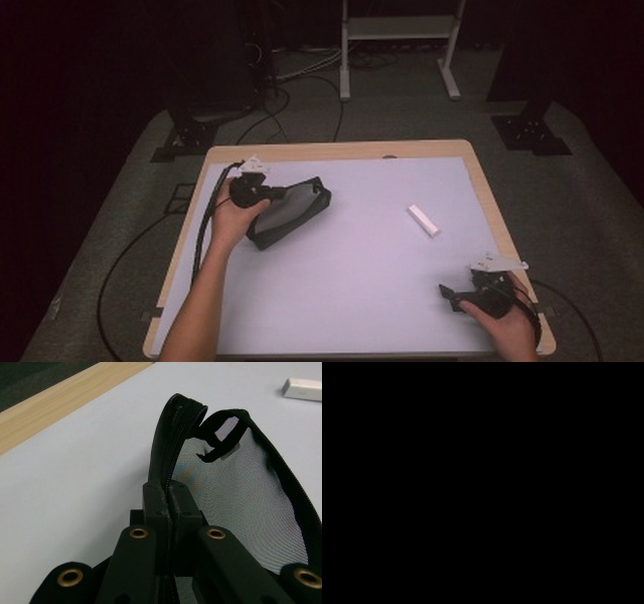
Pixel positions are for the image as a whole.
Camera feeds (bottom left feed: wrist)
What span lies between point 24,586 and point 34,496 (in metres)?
0.08

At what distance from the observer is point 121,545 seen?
0.213 ft

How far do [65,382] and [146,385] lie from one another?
0.453 feet

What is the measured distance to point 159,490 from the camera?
3.88 inches

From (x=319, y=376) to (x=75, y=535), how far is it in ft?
1.41

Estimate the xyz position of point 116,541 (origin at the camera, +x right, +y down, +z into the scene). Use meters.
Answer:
(-0.040, 0.052, 0.191)

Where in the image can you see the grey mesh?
(236, 494)

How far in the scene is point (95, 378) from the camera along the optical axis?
35.1cm

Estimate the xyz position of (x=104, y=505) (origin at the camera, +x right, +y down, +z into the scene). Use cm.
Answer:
(-5.5, 2.2, 20.9)

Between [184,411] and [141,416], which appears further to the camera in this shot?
[141,416]

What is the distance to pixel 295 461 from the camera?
0.26m

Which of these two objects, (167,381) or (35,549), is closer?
(35,549)

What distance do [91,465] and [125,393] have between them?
130mm

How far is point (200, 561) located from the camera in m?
0.07

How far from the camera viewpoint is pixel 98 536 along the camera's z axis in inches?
7.58

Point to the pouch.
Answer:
(256, 502)

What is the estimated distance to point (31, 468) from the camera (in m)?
0.23

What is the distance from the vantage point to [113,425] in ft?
0.88

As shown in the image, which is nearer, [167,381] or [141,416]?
[141,416]
